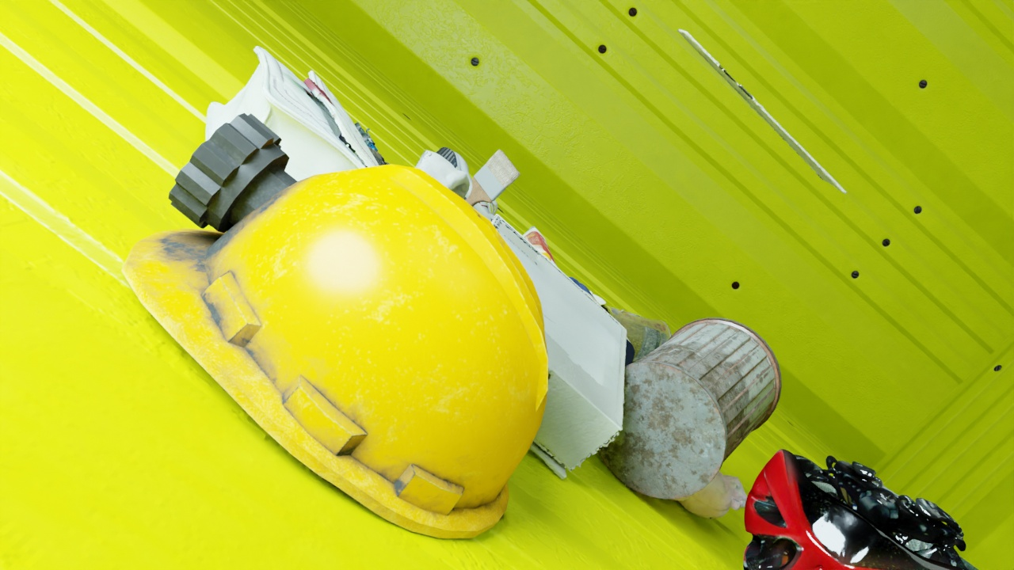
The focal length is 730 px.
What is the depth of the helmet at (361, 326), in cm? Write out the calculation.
Edges: (176, 179), (538, 431)
True size ~ 25.1 cm
Size in the image = sqrt((538 - 176)**2 + (431 - 179)**2) = 441 px
Distance = focal length * true size / size in the image = 730 * 25.1 / 441 = 41.5 cm
